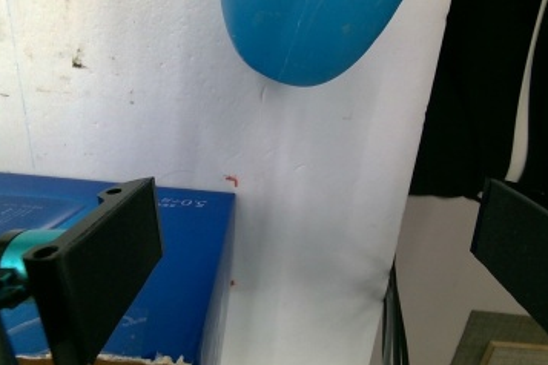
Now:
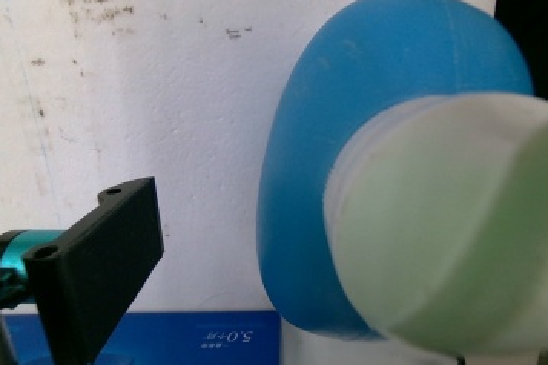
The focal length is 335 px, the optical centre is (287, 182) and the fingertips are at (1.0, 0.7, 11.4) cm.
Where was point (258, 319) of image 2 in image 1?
[213, 195]
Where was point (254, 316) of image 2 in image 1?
[209, 193]
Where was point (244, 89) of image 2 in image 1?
out of view
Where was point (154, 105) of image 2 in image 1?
out of view
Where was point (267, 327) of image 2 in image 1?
[221, 201]
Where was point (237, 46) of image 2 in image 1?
out of view
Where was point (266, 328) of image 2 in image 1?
[219, 202]
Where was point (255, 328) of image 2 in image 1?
[209, 200]
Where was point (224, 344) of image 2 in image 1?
[178, 206]
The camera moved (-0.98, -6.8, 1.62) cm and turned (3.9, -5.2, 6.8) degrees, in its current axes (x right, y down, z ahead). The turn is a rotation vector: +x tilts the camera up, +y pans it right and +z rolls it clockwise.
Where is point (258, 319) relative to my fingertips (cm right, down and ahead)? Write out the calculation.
Same point in image 1: (213, 195)
Lens distortion: small
Without the rotation = (213, 195) rotated by (-3.9, 5.2, -6.8) degrees = (247, 224)
Disparity in y = 224 − 319 = -95 px
Pixels from centre = 224 − 182 = 42 px
Depth = (focal length × move down − pixels from centre × move ahead) / disparity = (335 × (-6.8) − 42 × 1.62) / (-95) = (-2278 − 68.04) / (-95) = -2346.04 / (-95) = 24.7 cm
Right of the camera = (x − centre x) × depth / focal length = (258 − 287) × 24.7 / 335 = -2.1 cm
Down from the camera = (y − centre y) × depth / focal length = (319 − 182) × 24.7 / 335 = 10.1 cm
Offset = (right, down, depth) − fingertips = (-2.1, 10.1, 24.7) − (1.0, 0.7, 11.4) = (-3.1, 9.4, 13.3) cm
Between the fingers? no
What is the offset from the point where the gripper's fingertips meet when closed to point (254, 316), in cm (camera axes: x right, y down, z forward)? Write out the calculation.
Same point in image 1: (209, 193)
Lens distortion: small
Without the rotation = (209, 193) rotated by (-3.9, 5.2, -6.8) degrees = (243, 223)
Disparity in y = 223 − 316 = -93 px
Pixels from centre = 223 − 182 = 41 px
Depth = (focal length × move down − pixels from centre × move ahead) / disparity = (335 × (-6.8) − 41 × 1.62) / (-93) = (-2278 − 66.42) / (-93) = -2344.42 / (-93) = 25.2 cm
Right of the camera = (x − centre x) × depth / focal length = (254 − 287) × 25.2 / 335 = -2.5 cm
Down from the camera = (y − centre y) × depth / focal length = (316 − 182) × 25.2 / 335 = 10.1 cm
Offset = (right, down, depth) − fingertips = (-2.5, 10.1, 25.2) − (1.0, 0.7, 11.4) = (-3.5, 9.4, 13.8) cm
Between the fingers? no
